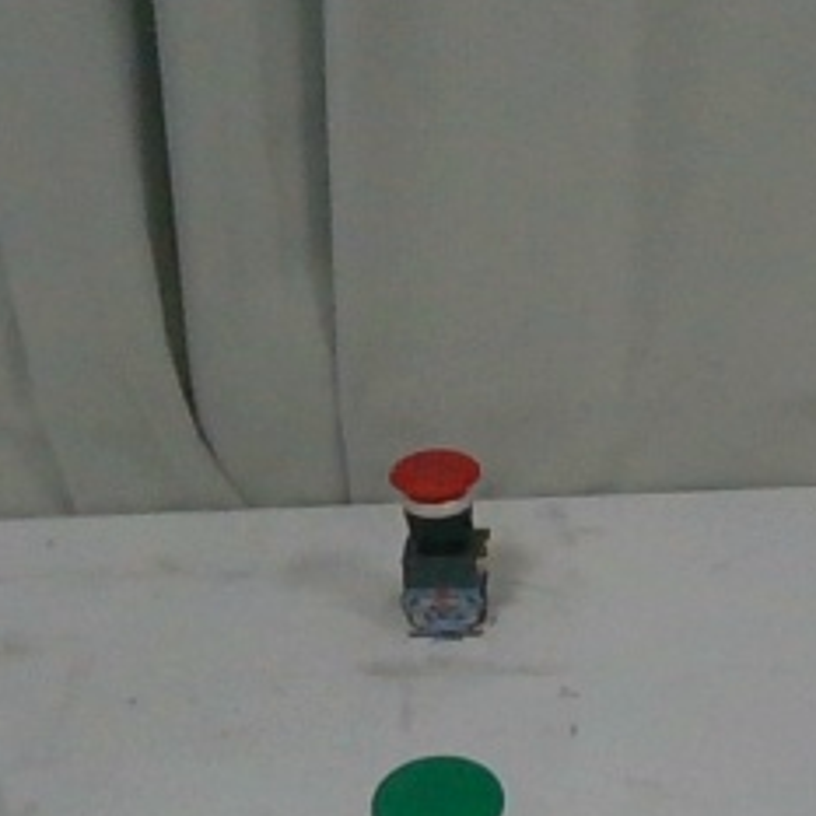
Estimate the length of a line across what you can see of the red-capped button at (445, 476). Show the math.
Real size ≈ 3.7 cm
Endpoints: (390, 476), (478, 476)
Apparent size = 478 - 390 = 88 px
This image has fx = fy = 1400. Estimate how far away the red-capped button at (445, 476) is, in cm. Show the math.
Distance from the camera = focal length · real size / apparent size = 1400 · 3.7 / 88 = 58.9 cm
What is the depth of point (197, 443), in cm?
69.2
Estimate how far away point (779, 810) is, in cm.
51.0
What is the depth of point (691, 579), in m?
0.652
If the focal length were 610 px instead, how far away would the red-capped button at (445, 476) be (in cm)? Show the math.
Distance from the camera = focal length · real size / apparent size = 610 · 3.7 / 88 = 25.6 cm
